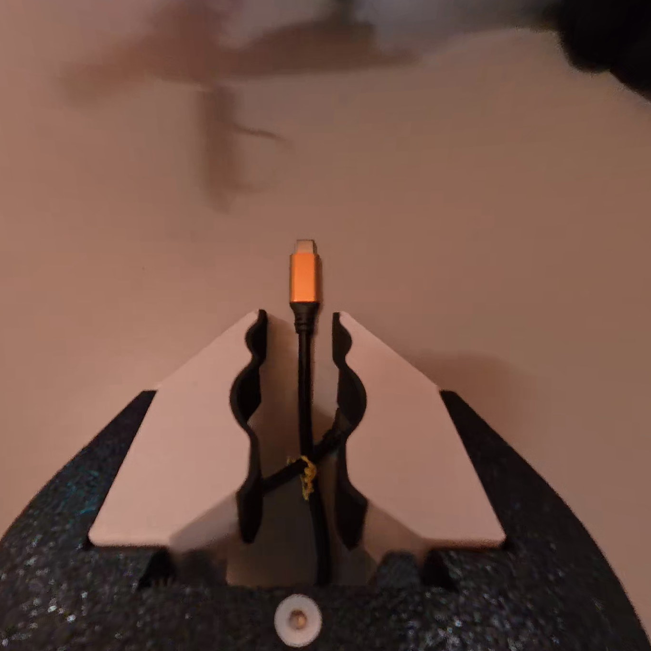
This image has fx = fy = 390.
depth to point <0, 471>:
0.13 m
distance from camera to point <367, 34>:
0.19 m
camera depth of point <287, 484>:
0.14 m
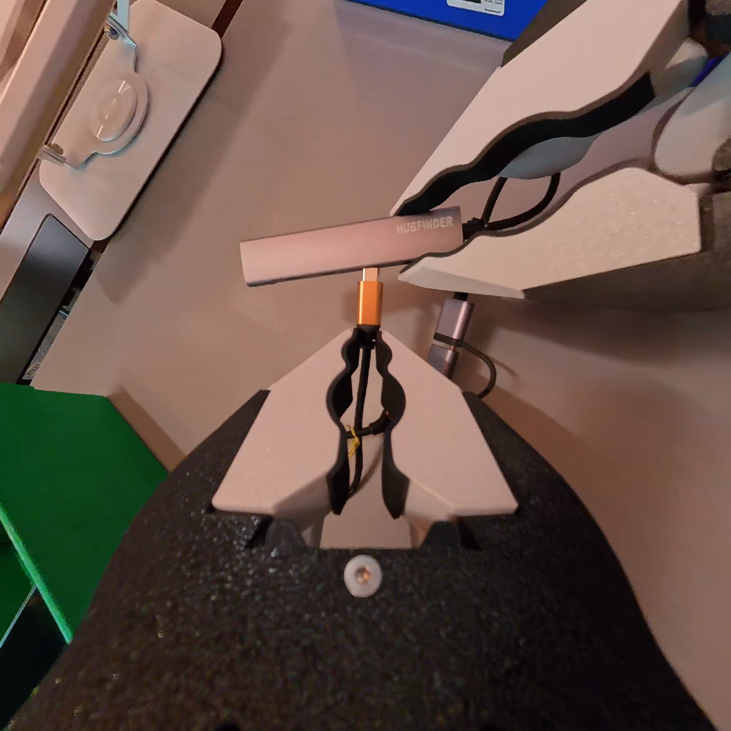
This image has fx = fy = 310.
depth to point <406, 263>:
0.14 m
distance from camera to point <106, 166>:
0.31 m
camera depth of point <507, 283>:
0.10 m
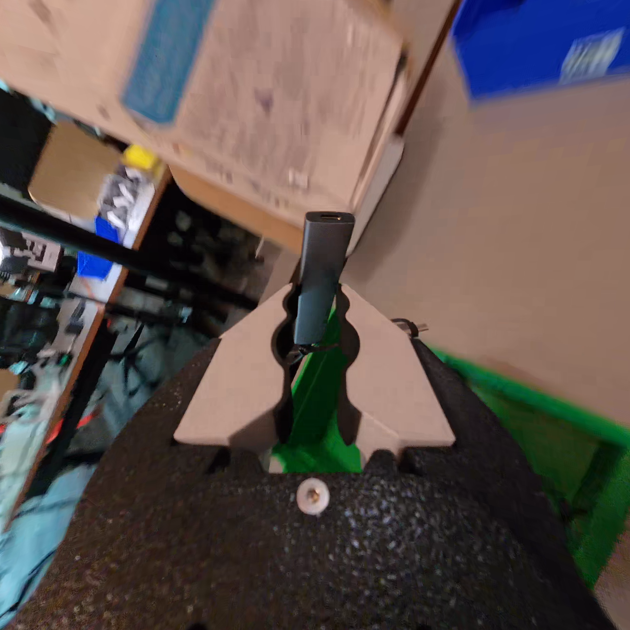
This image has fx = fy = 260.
depth to point <9, 120>:
0.91 m
distance from camera to point <348, 463>:
0.38 m
camera depth of point <96, 22>:
0.26 m
